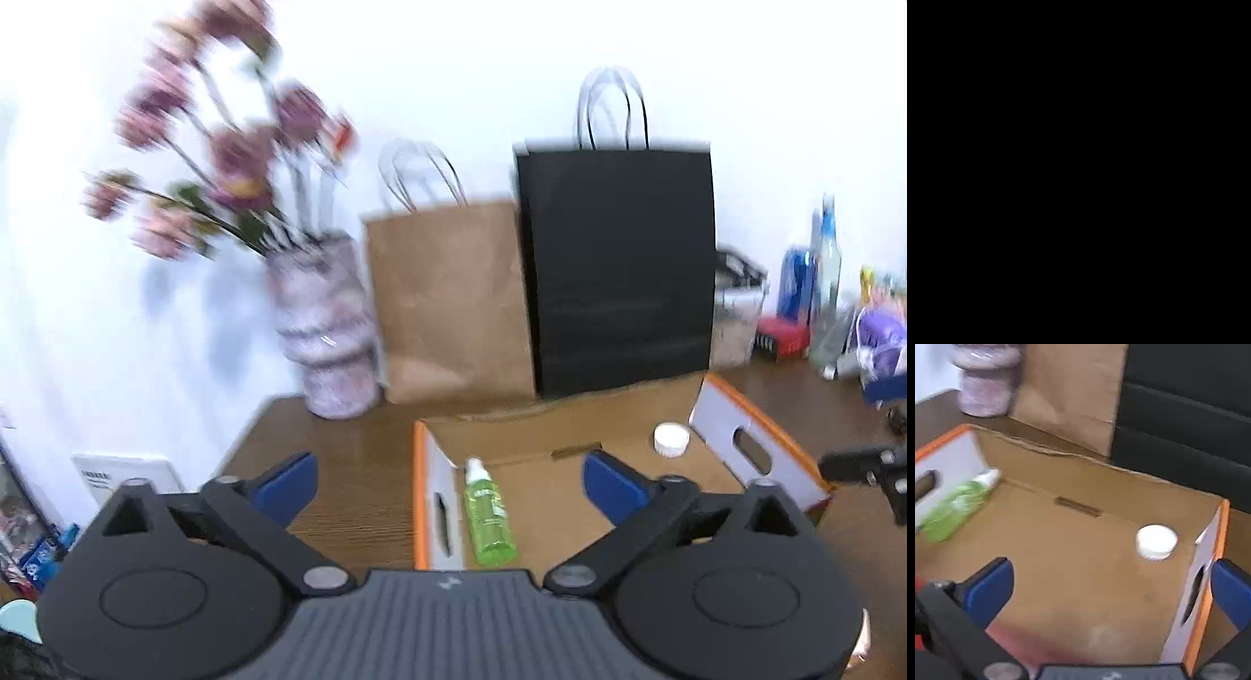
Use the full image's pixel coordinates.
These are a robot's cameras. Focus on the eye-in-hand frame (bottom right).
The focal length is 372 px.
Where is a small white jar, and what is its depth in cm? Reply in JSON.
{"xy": [1156, 541], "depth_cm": 38.7}
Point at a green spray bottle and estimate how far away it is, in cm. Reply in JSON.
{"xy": [958, 503], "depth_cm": 38.0}
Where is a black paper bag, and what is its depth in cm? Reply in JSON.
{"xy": [1227, 366], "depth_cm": 42.0}
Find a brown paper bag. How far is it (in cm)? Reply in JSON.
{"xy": [1078, 356], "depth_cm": 54.3}
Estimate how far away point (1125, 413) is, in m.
0.51
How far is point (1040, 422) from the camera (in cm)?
61.1
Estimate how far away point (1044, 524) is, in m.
0.41
